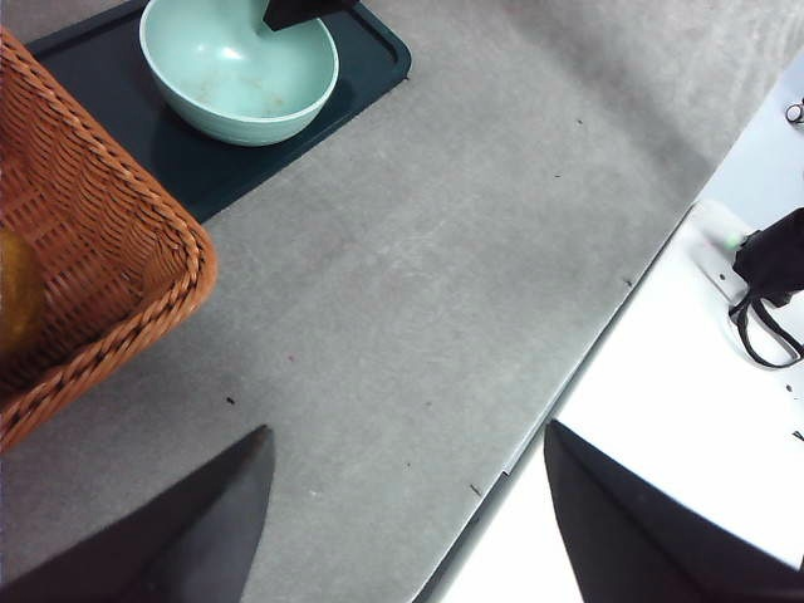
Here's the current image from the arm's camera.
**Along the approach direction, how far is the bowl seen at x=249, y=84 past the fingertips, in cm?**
34.3 cm

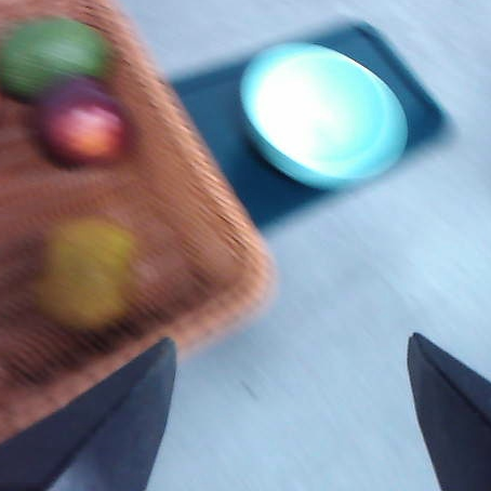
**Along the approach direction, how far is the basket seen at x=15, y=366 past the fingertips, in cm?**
14.8 cm

